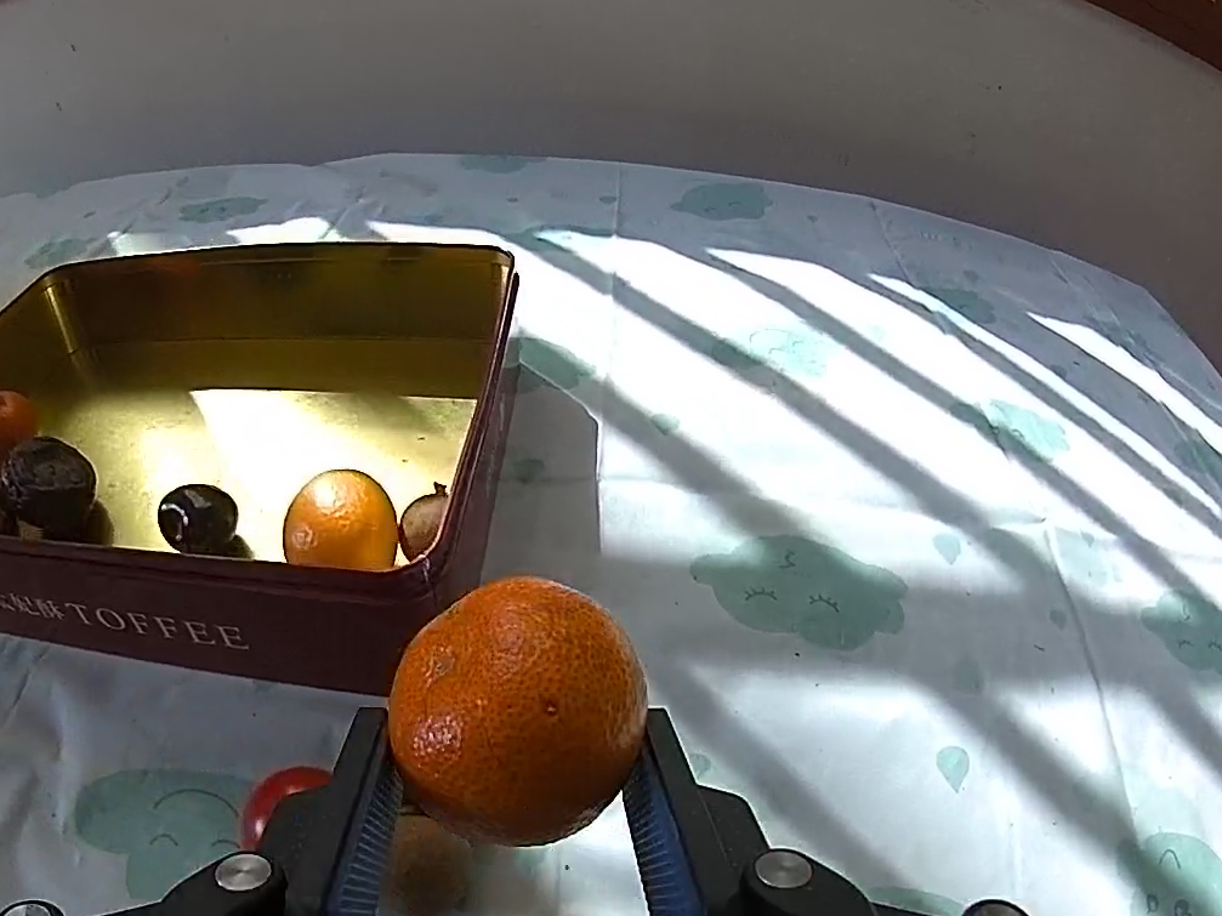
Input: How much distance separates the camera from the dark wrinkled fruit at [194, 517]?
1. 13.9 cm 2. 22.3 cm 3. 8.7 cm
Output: 2. 22.3 cm
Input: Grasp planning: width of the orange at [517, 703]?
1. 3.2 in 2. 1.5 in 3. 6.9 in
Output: 2. 1.5 in
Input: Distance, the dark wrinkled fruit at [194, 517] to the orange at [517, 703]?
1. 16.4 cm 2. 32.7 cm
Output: 1. 16.4 cm
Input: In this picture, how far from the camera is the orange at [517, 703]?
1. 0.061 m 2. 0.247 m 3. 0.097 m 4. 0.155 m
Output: 3. 0.097 m
